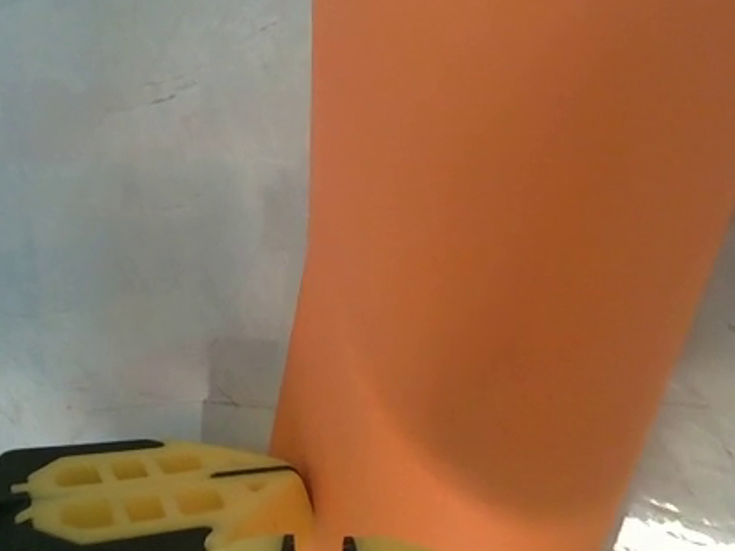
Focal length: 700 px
### What's the 3D distance the sheet @ x=548, y=199 to the spot at pixel x=560, y=55 in cm?
2.4 centimetres or so.

### What depth does the camera see the sheet @ x=548, y=199 at in cm?
12.5 centimetres.

### Depth estimate for the spot at pixel x=142, y=541, please. (in cm)
I'd say 12.8 centimetres.

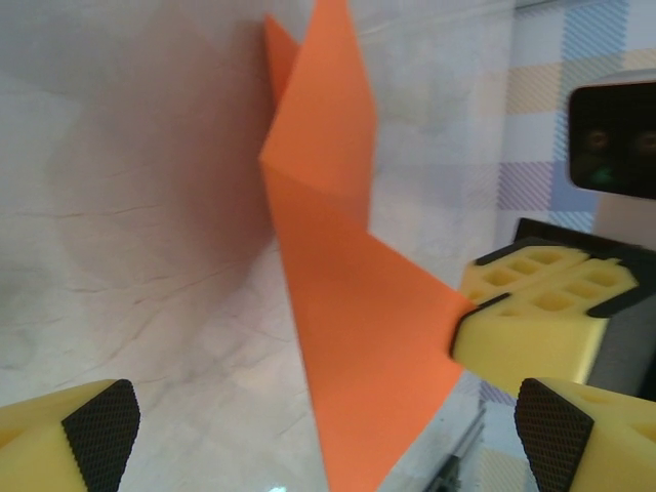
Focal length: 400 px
### What's the 3D distance the spot at pixel x=259, y=302 to the sheet @ x=349, y=309 in cm?
9.0 centimetres or so.

### What depth does the camera see the sheet @ x=349, y=309 at in cm?
11.1 centimetres.

### Depth estimate for the spot at pixel x=200, y=424, please. (in cm)
I'd say 16.7 centimetres.

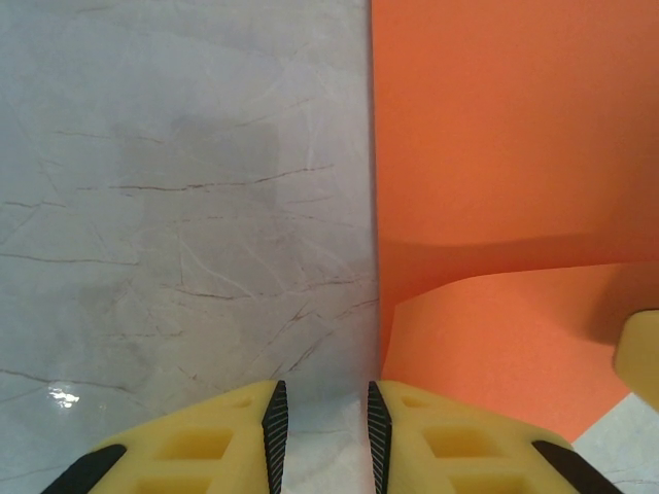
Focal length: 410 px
### What's the 3D distance the spot at pixel x=281, y=224 to the paper @ x=515, y=154 in cm?
5.8 centimetres or so.

### What depth does the camera see the paper @ x=515, y=154 at in cm?
9.5 centimetres.

### Depth estimate for the spot at pixel x=34, y=475, please. (in cm)
I'd say 8.2 centimetres.

